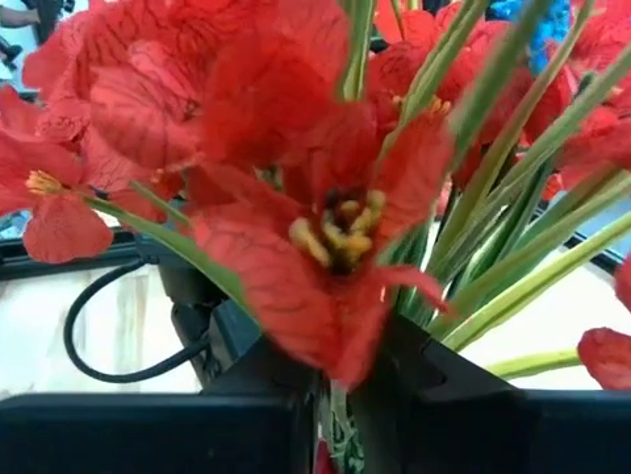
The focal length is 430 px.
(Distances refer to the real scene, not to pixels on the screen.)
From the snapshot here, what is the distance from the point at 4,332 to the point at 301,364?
18.81 inches

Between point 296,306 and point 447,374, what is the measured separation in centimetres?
2.5

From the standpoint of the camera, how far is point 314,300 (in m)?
0.071

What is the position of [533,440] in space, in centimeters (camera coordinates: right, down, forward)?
(1.8, 1.7, 3.6)

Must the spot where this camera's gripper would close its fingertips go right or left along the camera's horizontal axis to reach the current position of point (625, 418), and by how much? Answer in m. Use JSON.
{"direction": "right", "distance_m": 0.019}

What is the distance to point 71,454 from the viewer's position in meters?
0.035

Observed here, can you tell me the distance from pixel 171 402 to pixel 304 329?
0.115 ft

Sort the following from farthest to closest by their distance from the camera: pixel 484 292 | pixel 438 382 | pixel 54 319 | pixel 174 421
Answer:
pixel 54 319 > pixel 484 292 > pixel 438 382 > pixel 174 421

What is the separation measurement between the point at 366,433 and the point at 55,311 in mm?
470

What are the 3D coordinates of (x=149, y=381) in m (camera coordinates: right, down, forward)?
(-0.145, 0.126, 0.367)

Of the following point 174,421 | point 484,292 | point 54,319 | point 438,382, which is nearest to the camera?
point 174,421

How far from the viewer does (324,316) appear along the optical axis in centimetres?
7.0

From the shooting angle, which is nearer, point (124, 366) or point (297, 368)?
point (297, 368)

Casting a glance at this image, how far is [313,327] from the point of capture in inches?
2.71

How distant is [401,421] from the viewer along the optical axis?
2.48 inches

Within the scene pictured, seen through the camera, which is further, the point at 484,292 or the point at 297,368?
the point at 484,292

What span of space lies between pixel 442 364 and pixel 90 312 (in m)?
0.467

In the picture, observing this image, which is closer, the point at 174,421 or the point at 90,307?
the point at 174,421

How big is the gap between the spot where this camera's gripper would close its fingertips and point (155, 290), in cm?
42.4

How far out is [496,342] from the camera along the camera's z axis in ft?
1.362

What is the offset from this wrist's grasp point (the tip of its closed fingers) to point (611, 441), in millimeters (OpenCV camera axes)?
(19, 0, -73)

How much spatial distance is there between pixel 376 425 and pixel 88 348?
0.406 m

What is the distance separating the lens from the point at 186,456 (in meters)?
0.035

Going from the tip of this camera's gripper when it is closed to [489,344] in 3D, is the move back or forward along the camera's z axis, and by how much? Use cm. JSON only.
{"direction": "forward", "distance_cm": 30.3}

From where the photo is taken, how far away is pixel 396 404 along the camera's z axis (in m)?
0.065

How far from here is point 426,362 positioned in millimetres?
67

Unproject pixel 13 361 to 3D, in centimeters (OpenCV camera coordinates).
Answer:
(-28.2, 11.6, 38.6)
